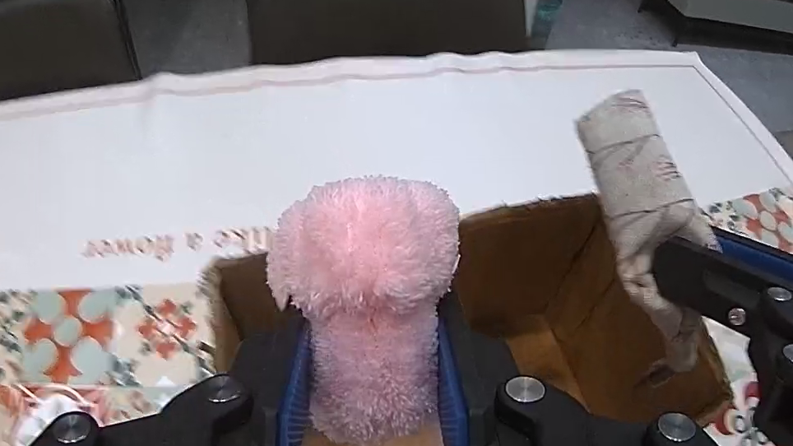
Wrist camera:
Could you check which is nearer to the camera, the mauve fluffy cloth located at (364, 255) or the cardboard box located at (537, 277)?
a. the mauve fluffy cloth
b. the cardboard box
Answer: a. the mauve fluffy cloth
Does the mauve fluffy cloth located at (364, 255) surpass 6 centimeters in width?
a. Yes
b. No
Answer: b. No
